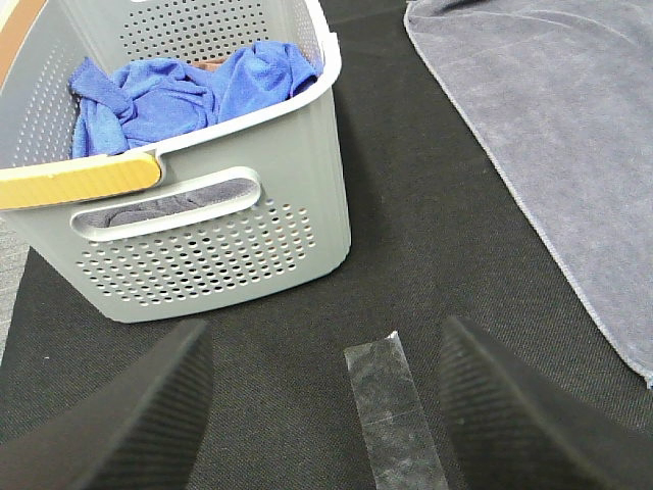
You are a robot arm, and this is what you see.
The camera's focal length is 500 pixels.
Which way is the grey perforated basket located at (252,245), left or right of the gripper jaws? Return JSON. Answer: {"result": "left"}
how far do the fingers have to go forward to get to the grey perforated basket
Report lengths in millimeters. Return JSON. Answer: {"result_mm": 246}
